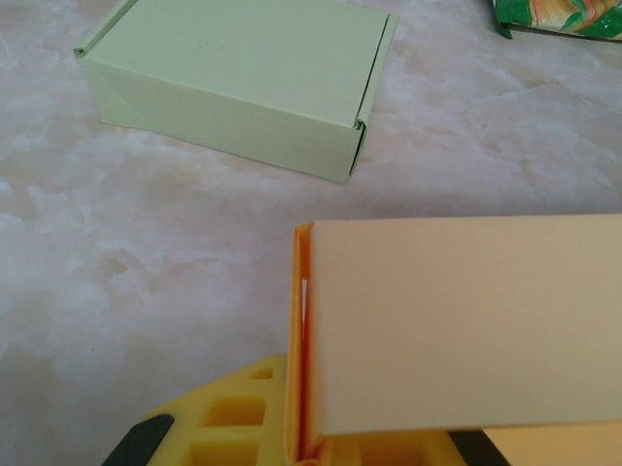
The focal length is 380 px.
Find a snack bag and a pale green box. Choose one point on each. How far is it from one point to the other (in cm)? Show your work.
Snack bag: at (588, 18), depth: about 29.4 cm
Pale green box: at (268, 82), depth: about 19.1 cm
Offset in the image plane: about 25.5 cm
Depth offset = 29.4 - 19.1 = 10.3 cm
Straight-line distance = sqrt(offset in the image plane^2 + depth offset^2) = sqrt(25.5^2 + 10.3^2) = 27.5 cm
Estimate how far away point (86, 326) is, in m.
0.163
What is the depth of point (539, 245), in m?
0.067
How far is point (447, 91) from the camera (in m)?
0.263
